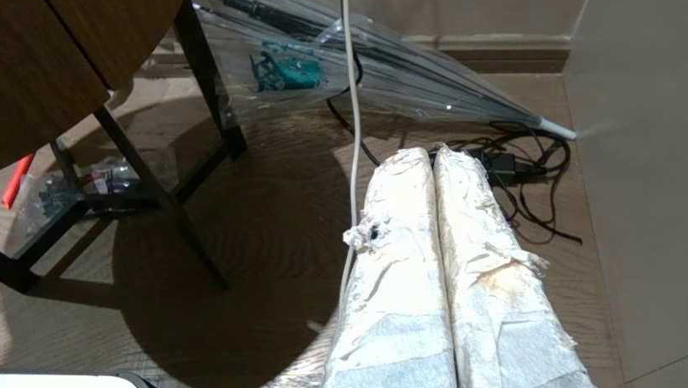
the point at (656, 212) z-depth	20.3 inches
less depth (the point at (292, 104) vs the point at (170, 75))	the point at (292, 104)
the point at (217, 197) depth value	32.8 inches
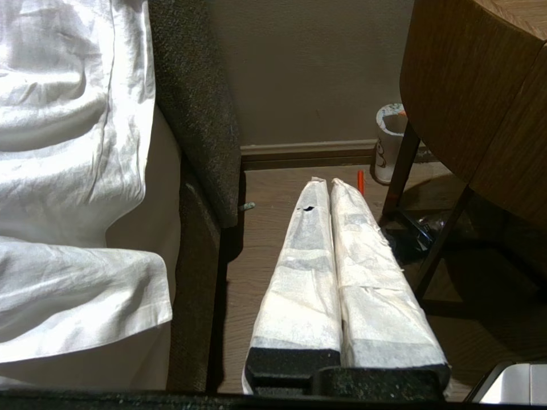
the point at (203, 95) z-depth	21.8 inches
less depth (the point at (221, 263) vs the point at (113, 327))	the point at (113, 327)
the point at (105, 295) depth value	9.4 inches
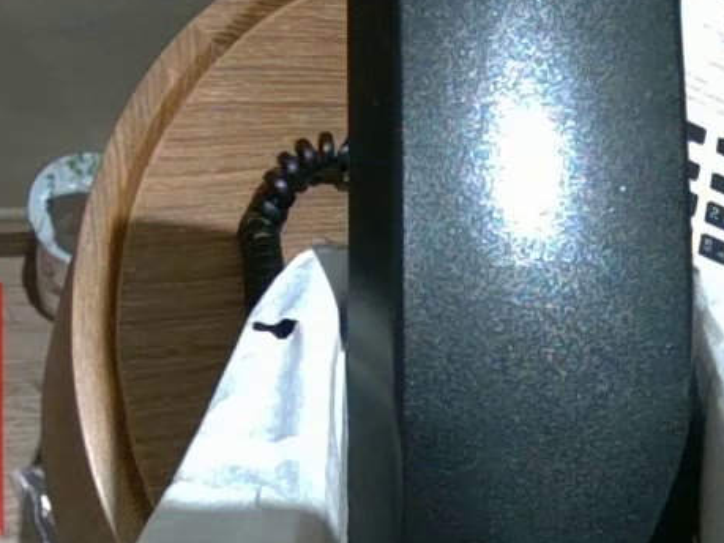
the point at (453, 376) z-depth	3.6 inches
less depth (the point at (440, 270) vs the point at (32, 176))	the point at (440, 270)
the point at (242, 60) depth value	16.9 inches
